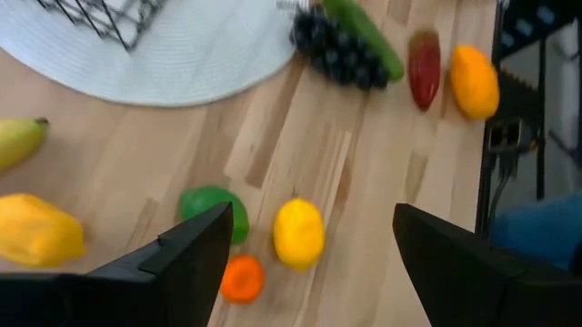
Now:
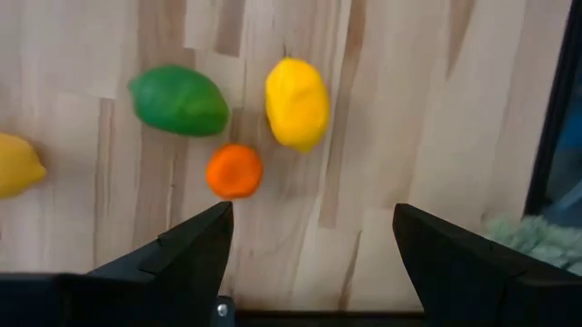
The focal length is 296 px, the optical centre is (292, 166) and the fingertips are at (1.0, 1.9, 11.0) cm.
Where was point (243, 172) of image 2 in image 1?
[250, 280]
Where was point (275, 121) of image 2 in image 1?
[284, 242]
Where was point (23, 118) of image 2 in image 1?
[81, 203]
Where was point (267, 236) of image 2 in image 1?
out of view
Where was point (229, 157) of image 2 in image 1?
[242, 265]
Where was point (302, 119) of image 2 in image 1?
[305, 244]
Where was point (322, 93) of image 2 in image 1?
[321, 228]
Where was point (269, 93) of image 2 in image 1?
[282, 220]
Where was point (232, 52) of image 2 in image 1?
[257, 185]
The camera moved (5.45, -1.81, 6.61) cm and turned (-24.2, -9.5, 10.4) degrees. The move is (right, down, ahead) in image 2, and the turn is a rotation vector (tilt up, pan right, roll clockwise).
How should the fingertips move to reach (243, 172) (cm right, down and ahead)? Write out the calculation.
In image 1: (250, 280)
Lens distortion: small
Corrected for the turn = (250, 280) rotated by (24.2, 9.5, -10.4) degrees = (310, 151)
Disparity in x = 310 - 243 = 67 px
Pixels from centre = 310 - 292 = 18 px
Depth = (focal length * move right - pixels from centre * move ahead) / disparity = (296 * 5.45 - 18 * 6.61) / 67 = (1613.2 - 118.98) / 67 = 1494.22 / 67 = 22.3 cm
Right of the camera = (x - centre x) * depth / focal length = (243 - 292) * 22.3 / 296 = -3.7 cm
Down from the camera = (y - centre y) * depth / focal length = (172 - 166) * 22.3 / 296 = 0.5 cm
From the fingertips = (right, down, depth) - fingertips = (-3.7, 0.5, 22.3) - (1.0, 1.9, 11.0) = (-4.7, -1.4, 11.3) cm
Is that point where the fingertips would close? no
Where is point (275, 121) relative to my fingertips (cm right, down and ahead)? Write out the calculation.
In image 1: (284, 242)
Lens distortion: small
Corrected for the turn = (284, 242) rotated by (24.2, 9.5, -10.4) degrees = (336, 111)
Disparity in x = 336 - 275 = 61 px
Pixels from centre = 336 - 292 = 44 px
Depth = (focal length * move right - pixels from centre * move ahead) / disparity = (296 * 5.45 - 44 * 6.61) / 61 = (1613.2 - 290.84) / 61 = 1322.36 / 61 = 21.7 cm
Right of the camera = (x - centre x) * depth / focal length = (275 - 292) * 21.7 / 296 = -1.2 cm
Down from the camera = (y - centre y) * depth / focal length = (121 - 166) * 21.7 / 296 = -3.3 cm
From the fingertips = (right, down, depth) - fingertips = (-1.2, -3.3, 21.7) - (1.0, 1.9, 11.0) = (-2.2, -5.2, 10.7) cm
Is that point where the fingertips would close? no
